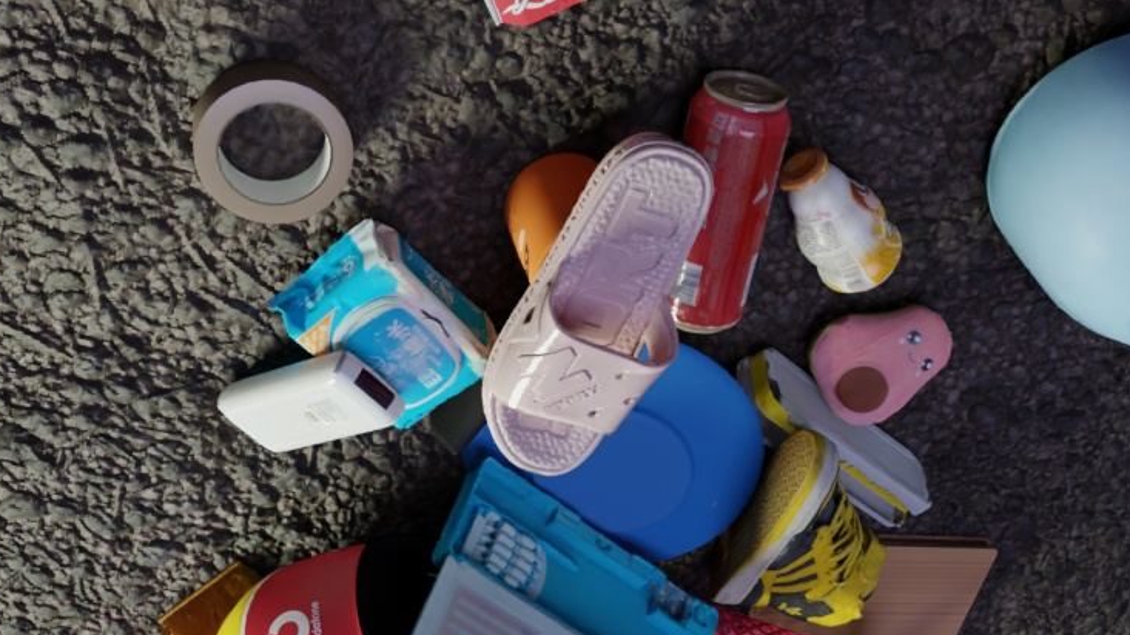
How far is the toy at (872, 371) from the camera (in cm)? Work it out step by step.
Edge pixels: (809, 356), (950, 356)
Real size parallel to the image plane ≈ 10.6 cm
Size in the image = 950 − 809 = 141 px
Focal length ≈ 1410 px
Depth = focal length × real size ÷ size in the image = 1410 × 10.6 ÷ 141 = 106.0 cm
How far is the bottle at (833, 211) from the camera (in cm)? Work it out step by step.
Edge pixels: (798, 151), (877, 286)
Real size parallel to the image plane ≈ 10.8 cm
Size in the image = √((877 − 798)² + (286 − 151)²) = 156 px
Depth = focal length × real size ÷ size in the image = 1410 × 10.8 ÷ 156 = 97.6 cm
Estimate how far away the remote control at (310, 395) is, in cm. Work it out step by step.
Edge pixels: (228, 421), (387, 383)
Real size parallel to the image plane ≈ 10.8 cm
Size in the image = √((387 − 228)² + (421 − 383)²) = 163 px
Depth = focal length × real size ÷ size in the image = 1410 × 10.8 ÷ 163 = 93.4 cm
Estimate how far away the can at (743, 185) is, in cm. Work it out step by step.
Edge pixels: (750, 72), (692, 332)
Real size parallel to the image plane ≈ 17.8 cm
Size in the image = √((750 − 692)² + (332 − 72)²) = 266 px
Depth = focal length × real size ÷ size in the image = 1410 × 17.8 ÷ 266 = 94.4 cm
